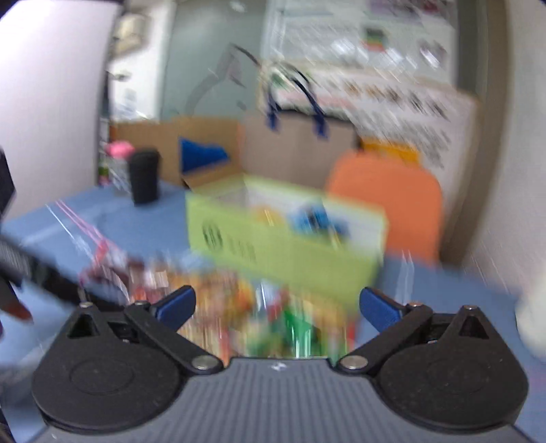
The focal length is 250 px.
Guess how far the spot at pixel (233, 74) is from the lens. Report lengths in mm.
1156 mm

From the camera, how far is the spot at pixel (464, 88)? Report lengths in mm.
671 mm

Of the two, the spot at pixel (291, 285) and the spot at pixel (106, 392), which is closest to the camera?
the spot at pixel (106, 392)

